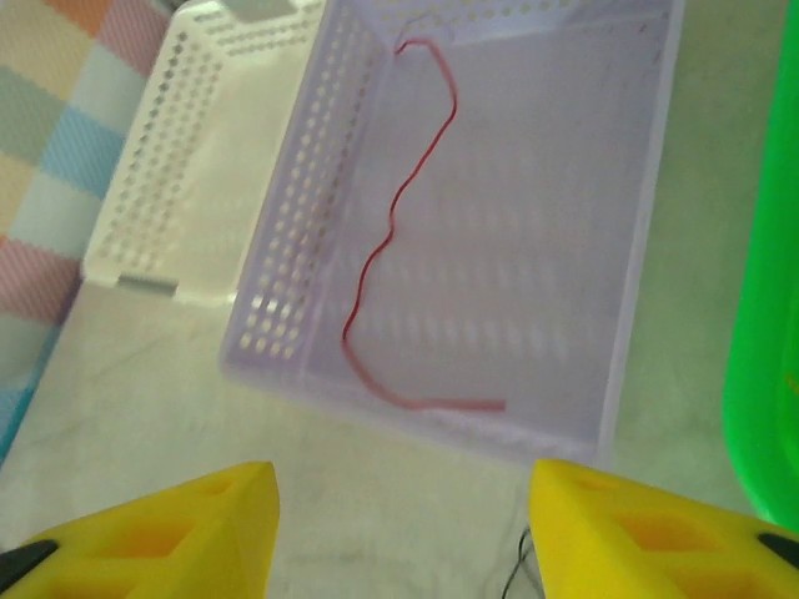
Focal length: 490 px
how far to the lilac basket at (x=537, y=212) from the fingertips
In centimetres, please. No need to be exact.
29cm
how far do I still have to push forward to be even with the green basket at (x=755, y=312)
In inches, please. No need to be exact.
4in
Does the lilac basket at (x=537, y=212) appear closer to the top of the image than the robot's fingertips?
yes
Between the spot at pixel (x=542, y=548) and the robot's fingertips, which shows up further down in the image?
the spot at pixel (x=542, y=548)
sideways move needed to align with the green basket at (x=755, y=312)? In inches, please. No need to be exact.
right 6in
